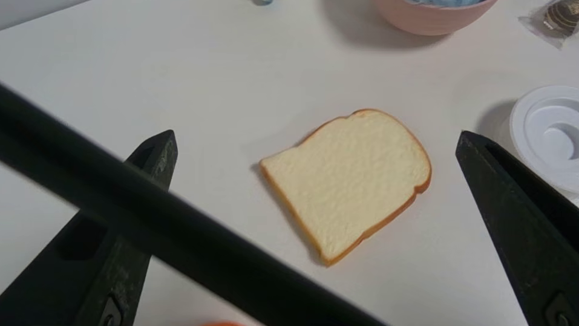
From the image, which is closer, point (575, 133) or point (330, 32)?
point (575, 133)

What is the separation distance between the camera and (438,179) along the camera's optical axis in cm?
36.1

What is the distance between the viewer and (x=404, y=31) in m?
0.436

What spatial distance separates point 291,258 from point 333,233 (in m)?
0.045

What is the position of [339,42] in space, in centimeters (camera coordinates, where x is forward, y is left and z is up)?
(43.3, -5.6, 13.5)

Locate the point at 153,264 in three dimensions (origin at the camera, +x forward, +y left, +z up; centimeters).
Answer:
(34.1, 11.9, -8.9)

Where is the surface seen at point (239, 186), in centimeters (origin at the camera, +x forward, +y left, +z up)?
(36.8, 4.7, -2.2)

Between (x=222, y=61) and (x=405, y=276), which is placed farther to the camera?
(x=222, y=61)

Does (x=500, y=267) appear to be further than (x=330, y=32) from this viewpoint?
No

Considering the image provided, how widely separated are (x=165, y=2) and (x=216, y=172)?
24.1 cm

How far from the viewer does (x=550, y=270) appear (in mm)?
82

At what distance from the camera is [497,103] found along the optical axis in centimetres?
39.2

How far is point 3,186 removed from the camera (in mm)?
380

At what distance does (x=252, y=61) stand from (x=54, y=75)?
0.226 meters

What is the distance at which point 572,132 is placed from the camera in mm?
354

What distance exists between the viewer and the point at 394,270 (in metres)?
0.331

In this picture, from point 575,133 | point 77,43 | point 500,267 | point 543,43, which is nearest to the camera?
point 500,267

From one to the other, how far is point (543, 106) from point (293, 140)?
23.3cm

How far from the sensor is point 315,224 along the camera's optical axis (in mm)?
329

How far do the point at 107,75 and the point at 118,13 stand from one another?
9.4cm

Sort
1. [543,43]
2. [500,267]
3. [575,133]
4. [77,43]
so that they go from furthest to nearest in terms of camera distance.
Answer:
[77,43]
[543,43]
[575,133]
[500,267]

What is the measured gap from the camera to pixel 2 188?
37.9 centimetres

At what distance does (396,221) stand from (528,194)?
0.846 ft
